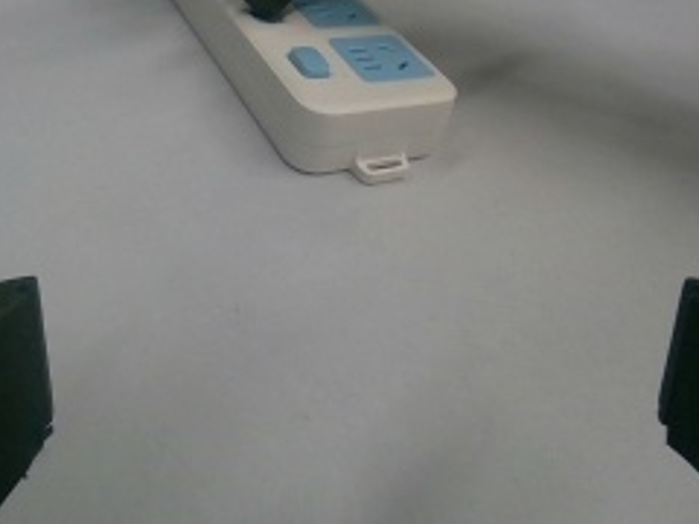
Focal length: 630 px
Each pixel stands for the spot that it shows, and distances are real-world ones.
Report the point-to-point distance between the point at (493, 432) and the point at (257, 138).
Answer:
Approx. 14.1 centimeters
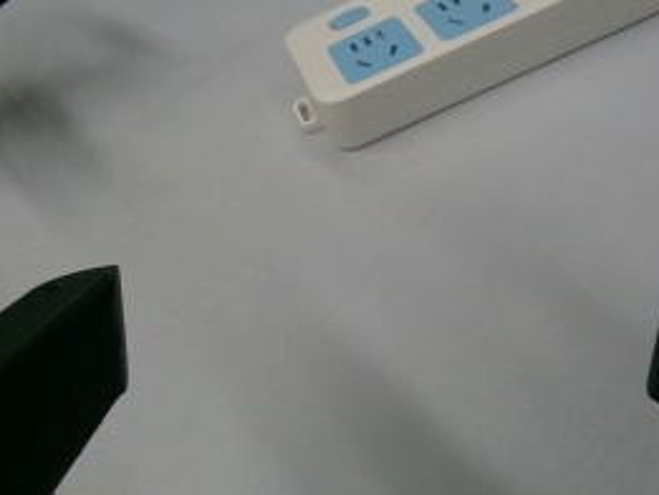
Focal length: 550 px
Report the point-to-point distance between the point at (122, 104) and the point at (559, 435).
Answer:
Approx. 29.1 centimeters
